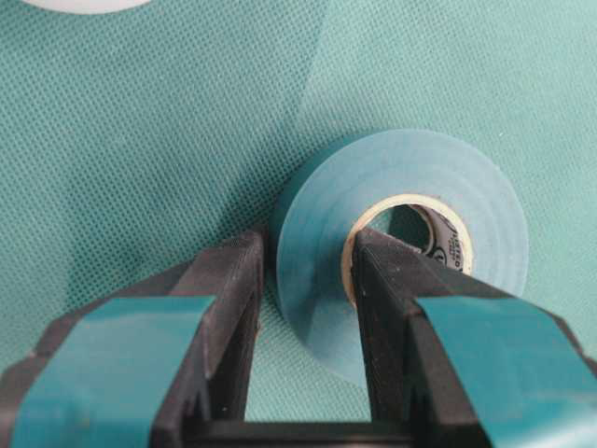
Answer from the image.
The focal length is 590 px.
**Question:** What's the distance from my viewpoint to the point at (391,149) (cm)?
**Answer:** 14.6 cm.

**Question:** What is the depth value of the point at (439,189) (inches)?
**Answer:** 5.9 in.

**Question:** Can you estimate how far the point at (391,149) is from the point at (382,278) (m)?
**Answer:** 0.046 m.

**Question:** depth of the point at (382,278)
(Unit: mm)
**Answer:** 110 mm.

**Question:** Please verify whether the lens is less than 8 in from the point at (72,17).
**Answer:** Yes.

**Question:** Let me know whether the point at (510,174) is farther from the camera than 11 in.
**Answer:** No.

